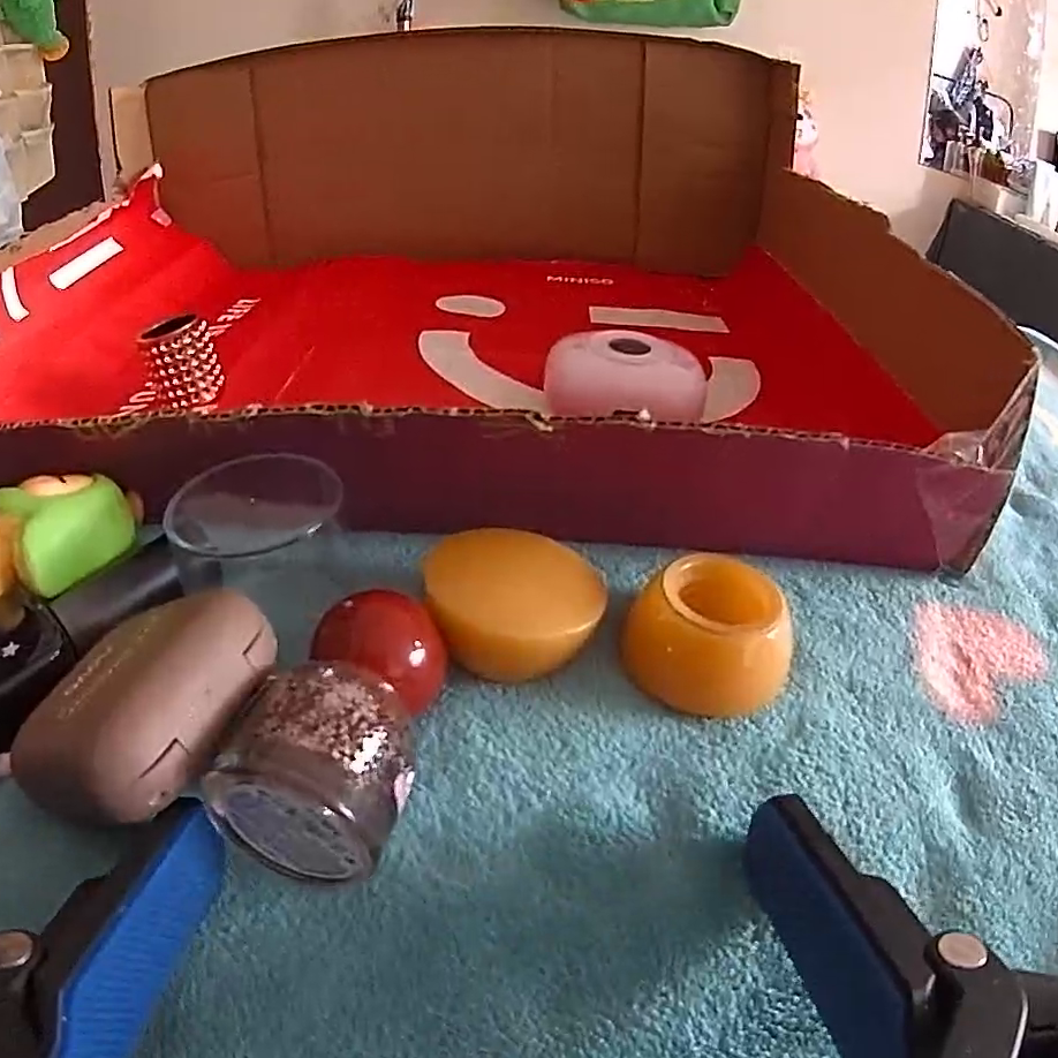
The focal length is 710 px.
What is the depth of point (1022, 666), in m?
0.144
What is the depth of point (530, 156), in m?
0.320
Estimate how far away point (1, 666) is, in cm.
12.1
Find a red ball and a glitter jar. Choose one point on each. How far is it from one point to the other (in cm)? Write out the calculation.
Red ball: pixel (380, 633), depth ≈ 12.5 cm
Glitter jar: pixel (310, 778), depth ≈ 10.0 cm
Offset in the image plane ≈ 2.2 cm
Depth offset = 12.5 - 10.0 = 2.5 cm
Total distance = sqrt(offset in the image plane^2 + depth offset^2) = sqrt(2.2^2 + 2.5^2) = 3.3 cm
